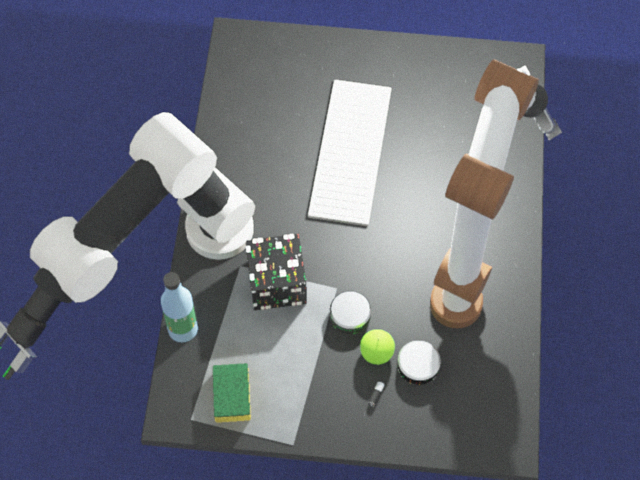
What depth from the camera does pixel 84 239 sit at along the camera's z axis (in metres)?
2.224

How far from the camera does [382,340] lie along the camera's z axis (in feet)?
8.047

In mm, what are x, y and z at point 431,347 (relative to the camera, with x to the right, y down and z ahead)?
(224, 216, 2476)

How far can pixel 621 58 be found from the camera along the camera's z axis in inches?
143.15

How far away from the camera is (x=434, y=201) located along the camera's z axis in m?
2.675

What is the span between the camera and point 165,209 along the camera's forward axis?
11.116 ft

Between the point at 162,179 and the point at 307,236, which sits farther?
the point at 307,236

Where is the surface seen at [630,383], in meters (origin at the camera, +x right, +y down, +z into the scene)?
(0.796, 0.368, 3.155)

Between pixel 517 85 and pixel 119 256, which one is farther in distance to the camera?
pixel 119 256

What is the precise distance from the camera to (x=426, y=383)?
2471 millimetres

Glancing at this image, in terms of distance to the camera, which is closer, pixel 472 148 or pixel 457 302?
pixel 472 148

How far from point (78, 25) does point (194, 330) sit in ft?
4.962

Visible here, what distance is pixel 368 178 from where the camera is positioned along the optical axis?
2.682 m

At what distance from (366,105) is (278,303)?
52.9cm

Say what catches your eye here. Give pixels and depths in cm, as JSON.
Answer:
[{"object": "bottle", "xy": [178, 309], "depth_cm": 238.8}, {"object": "sponge", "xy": [231, 392], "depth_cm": 242.6}]

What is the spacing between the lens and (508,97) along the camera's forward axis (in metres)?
2.174

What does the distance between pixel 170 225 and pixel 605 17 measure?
145.7 centimetres

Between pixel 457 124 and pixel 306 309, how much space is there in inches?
22.42
